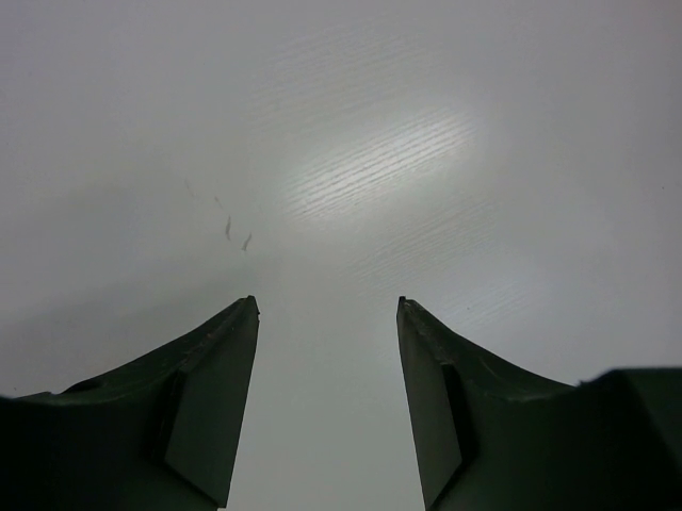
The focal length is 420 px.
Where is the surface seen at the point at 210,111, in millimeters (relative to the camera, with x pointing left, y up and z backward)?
(96, 104, -298)

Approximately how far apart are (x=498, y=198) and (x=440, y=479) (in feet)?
1.017

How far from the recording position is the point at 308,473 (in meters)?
0.345

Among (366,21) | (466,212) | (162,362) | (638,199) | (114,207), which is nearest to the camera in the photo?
(162,362)

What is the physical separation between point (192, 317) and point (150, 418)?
0.255 meters

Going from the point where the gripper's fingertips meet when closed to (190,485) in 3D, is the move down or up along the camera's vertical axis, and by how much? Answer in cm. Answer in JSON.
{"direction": "down", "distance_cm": 3.0}

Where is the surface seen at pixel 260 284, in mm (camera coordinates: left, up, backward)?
(65, -22, -319)

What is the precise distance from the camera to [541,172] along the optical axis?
367 mm

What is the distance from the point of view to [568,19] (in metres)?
0.357

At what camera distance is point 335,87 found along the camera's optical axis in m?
0.316

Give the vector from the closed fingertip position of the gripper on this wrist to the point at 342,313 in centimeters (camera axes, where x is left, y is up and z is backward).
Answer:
(-0.5, -2.8, -18.8)

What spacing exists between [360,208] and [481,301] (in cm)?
13.7

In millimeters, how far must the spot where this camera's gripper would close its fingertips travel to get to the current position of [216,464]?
62

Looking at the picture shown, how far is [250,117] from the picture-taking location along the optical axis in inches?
12.00

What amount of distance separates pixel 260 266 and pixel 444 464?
0.826 feet

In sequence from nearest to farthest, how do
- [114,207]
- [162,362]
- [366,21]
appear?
[162,362], [114,207], [366,21]

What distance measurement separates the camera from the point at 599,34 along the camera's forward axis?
0.365m

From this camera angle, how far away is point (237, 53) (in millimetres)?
298

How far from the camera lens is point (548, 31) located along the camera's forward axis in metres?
0.354

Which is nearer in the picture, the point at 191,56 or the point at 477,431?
the point at 477,431

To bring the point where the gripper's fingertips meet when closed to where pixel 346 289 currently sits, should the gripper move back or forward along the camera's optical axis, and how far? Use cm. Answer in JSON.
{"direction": "forward", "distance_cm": 18.7}

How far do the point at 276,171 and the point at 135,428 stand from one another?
265 millimetres

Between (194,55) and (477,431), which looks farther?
(194,55)

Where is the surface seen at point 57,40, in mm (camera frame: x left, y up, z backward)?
(189, 141, -271)

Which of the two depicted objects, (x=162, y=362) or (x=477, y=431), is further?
(x=162, y=362)

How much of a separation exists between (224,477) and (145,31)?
292mm

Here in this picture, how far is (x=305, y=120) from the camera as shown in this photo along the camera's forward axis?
314 millimetres
